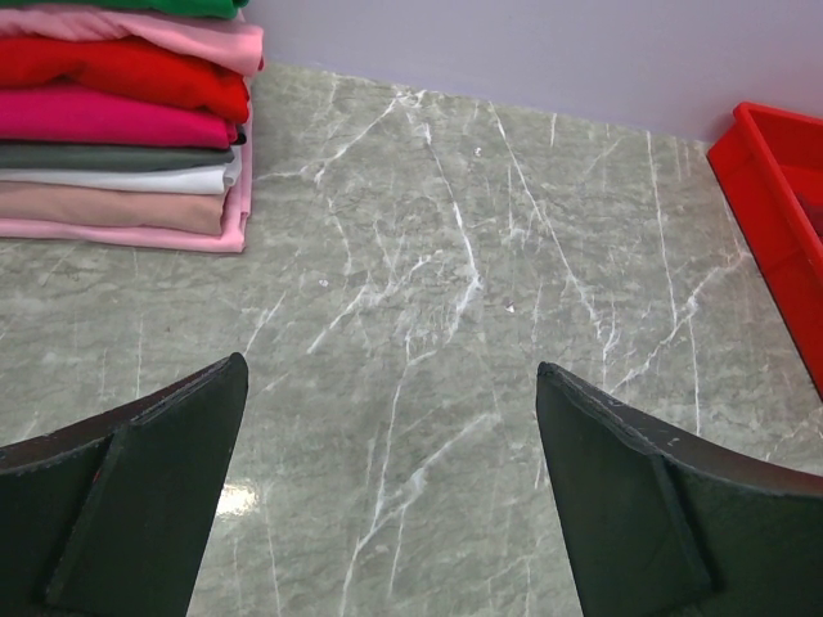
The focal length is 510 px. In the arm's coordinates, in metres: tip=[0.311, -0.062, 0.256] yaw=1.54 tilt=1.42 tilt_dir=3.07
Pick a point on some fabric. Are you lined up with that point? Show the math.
Fabric: at (61, 112)
Where the gripper would land if it went straight down: (299, 505)
Offset right in the image ≈ -0.190 m
Offset up in the image ≈ 0.207 m
Image right, in the arm's axes = (cos(yaw), sin(yaw)) = (cos(1.54), sin(1.54)) = (0.031, 1.000)
Image up, in the arm's axes = (-sin(yaw), cos(yaw)) = (-1.000, 0.031)
Move = offset right × image right + offset up × image up = -0.190 × (0.031, 1.000) + 0.207 × (-1.000, 0.031) = (-0.213, -0.184) m
New position = tip + move = (0.311, -0.062) + (-0.213, -0.184) = (0.098, -0.246) m
Length of the move = √((-0.213)² + (-0.184)²) = 0.281 m
Lined up (within 0.02 m)? 0.281 ≥ 0.02, so no
